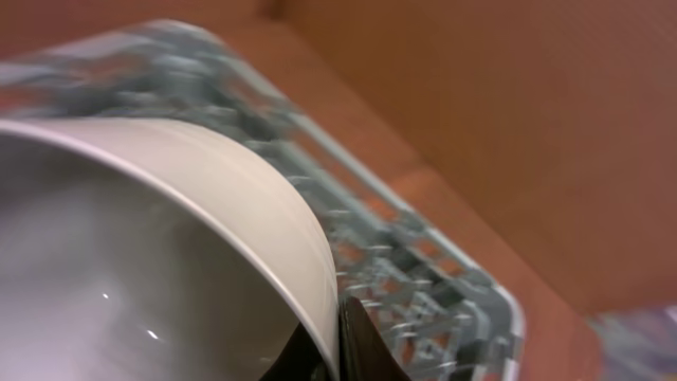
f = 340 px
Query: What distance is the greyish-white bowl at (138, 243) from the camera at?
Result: 12.9 centimeters
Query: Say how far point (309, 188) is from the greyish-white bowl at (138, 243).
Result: 25.1 centimeters
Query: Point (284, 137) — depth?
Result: 36.9 centimeters
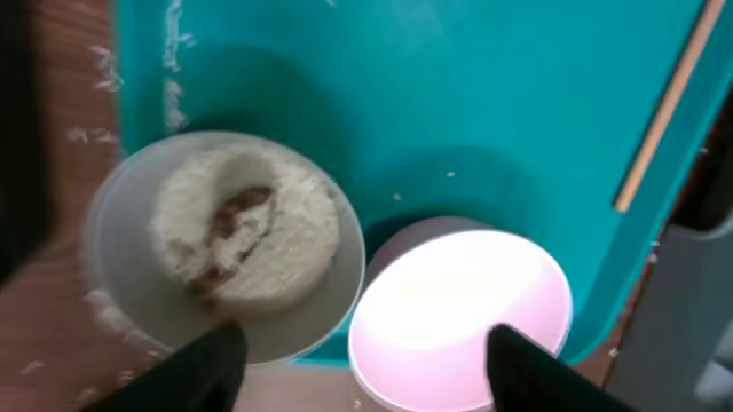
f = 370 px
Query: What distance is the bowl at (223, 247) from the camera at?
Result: 18.6 centimeters
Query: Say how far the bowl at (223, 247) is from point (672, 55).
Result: 26.2 centimeters
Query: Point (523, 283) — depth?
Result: 21.4 centimeters
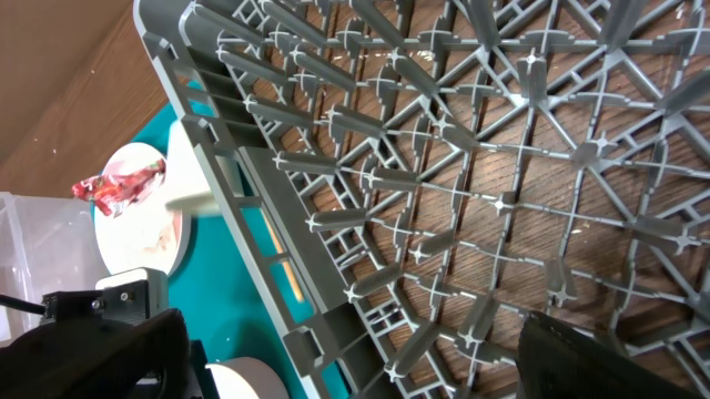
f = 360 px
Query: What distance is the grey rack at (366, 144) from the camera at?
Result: 30.7 centimeters
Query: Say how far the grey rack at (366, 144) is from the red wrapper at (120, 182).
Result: 32.6 centimeters
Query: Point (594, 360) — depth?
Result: 6.7 centimeters
